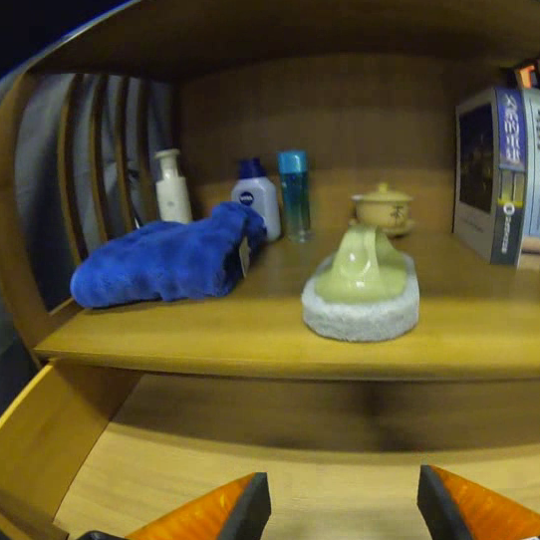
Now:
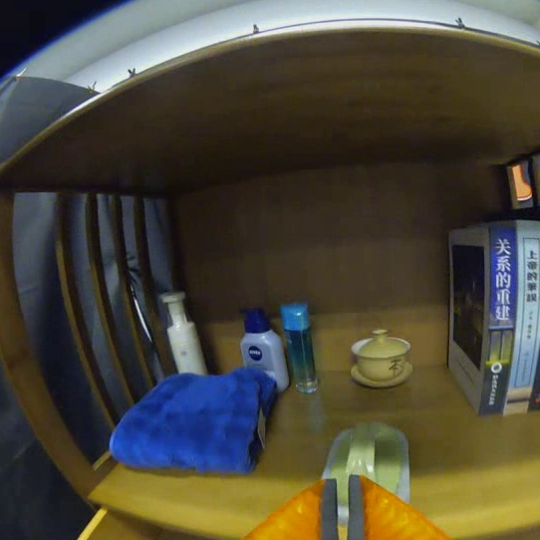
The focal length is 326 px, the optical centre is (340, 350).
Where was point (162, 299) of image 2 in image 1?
[155, 155]
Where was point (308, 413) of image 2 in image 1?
[298, 256]
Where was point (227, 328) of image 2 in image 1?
[220, 188]
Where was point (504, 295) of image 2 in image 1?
[514, 140]
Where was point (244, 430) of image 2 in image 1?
[222, 240]
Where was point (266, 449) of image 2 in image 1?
[247, 278]
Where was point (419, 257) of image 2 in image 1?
[426, 126]
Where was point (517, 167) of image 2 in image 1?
[524, 70]
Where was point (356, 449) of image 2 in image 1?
[353, 237]
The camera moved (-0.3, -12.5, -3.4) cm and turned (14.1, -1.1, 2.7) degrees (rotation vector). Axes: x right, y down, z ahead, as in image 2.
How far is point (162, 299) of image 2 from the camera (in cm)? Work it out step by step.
Same point in image 1: (155, 155)
Lens distortion: too large to triangulate
Depth by eye ≈ 42.4 cm
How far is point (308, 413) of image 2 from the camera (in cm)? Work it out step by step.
Same point in image 1: (298, 256)
Lens distortion: too large to triangulate
Depth by eye ≈ 41.5 cm
